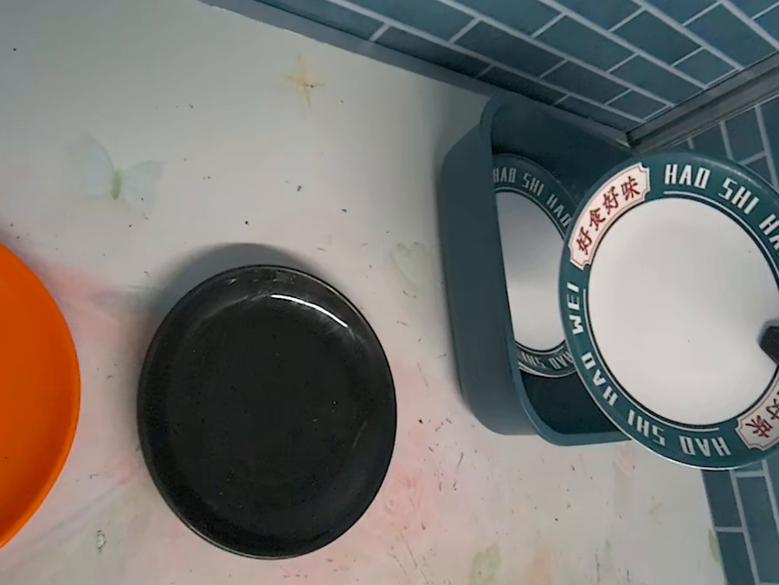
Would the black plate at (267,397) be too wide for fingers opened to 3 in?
Yep.
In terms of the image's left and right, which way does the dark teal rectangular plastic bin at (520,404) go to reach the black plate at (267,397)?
left
